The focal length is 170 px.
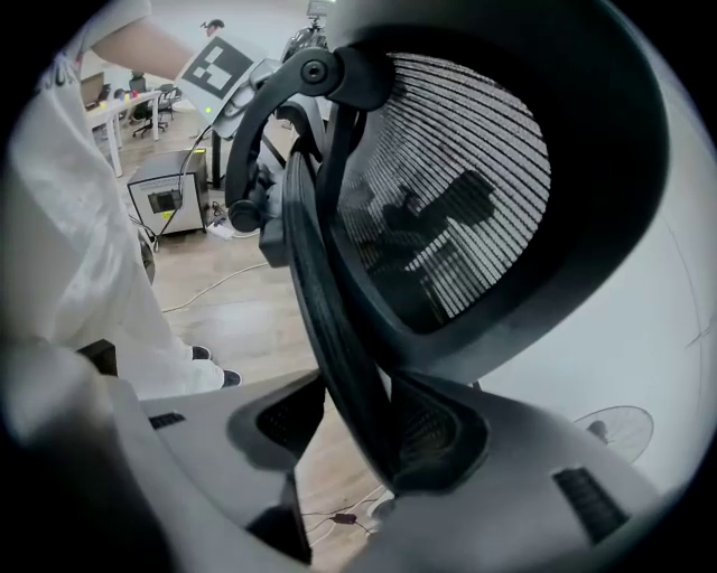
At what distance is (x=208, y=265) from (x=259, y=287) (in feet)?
1.286

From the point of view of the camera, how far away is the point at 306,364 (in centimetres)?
92.0

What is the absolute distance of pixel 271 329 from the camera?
928 mm

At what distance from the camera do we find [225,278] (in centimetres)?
93.3

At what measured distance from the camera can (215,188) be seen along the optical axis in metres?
1.194

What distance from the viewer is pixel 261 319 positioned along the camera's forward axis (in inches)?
36.53

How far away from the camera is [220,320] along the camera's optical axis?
0.803 meters

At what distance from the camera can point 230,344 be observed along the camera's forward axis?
0.771 meters

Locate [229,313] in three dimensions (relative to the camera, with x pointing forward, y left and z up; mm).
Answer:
(845, 771, -163)

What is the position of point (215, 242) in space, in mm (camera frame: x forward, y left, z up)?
(1004, 1065, 327)

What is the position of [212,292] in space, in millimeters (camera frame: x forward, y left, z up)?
(848, 911, -39)

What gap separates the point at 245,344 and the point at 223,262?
0.594 meters

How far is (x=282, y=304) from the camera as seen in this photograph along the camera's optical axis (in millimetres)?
1040

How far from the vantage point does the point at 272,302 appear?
101.6 cm
